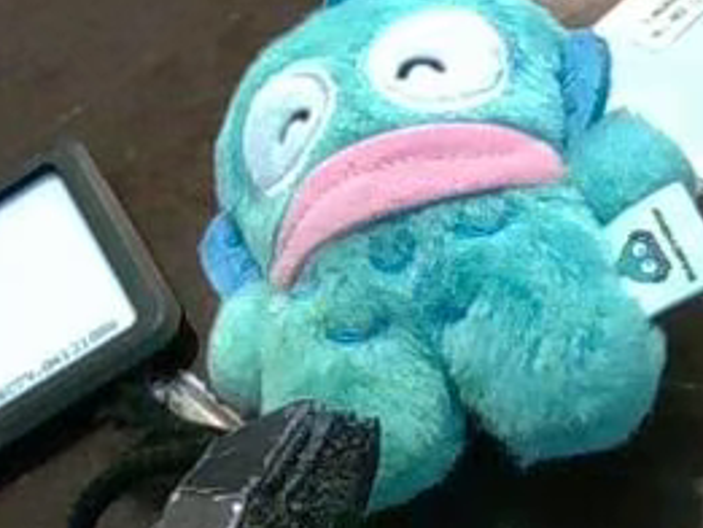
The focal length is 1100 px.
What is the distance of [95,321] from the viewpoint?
22.2 cm

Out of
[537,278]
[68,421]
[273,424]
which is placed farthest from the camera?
[68,421]

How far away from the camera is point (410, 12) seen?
190mm

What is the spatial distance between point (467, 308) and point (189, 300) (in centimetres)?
8.4

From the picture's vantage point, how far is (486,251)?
0.16m

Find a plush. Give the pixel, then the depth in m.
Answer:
(432,211), 0.166 m

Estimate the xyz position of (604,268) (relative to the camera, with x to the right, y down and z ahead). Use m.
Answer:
(0.038, 0.001, 0.162)

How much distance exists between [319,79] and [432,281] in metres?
0.04

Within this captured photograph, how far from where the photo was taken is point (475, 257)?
0.16 meters

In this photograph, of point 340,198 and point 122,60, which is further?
point 122,60

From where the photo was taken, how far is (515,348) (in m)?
0.16

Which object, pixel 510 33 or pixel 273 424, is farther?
pixel 510 33

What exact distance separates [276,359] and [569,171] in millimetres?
55

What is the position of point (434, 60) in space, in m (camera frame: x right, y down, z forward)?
(0.014, -0.033, 0.181)

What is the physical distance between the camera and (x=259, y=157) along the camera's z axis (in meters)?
0.19

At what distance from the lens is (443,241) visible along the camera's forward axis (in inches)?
6.44

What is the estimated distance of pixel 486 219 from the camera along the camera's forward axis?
0.537 ft
